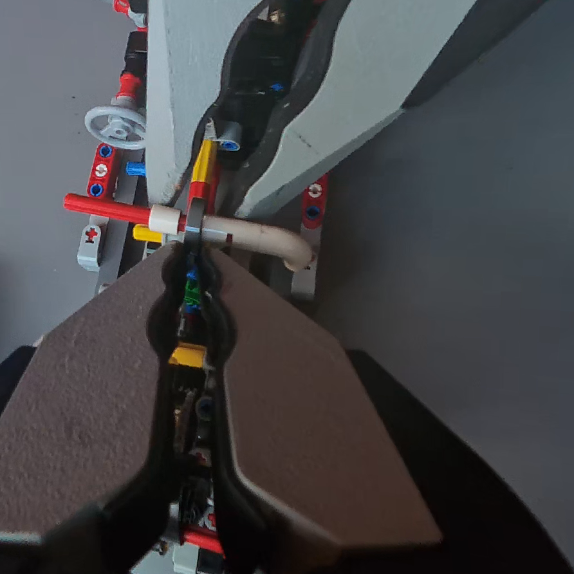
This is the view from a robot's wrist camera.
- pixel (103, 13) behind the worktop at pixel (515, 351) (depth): 33mm
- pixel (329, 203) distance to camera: 208mm
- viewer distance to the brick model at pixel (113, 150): 187mm
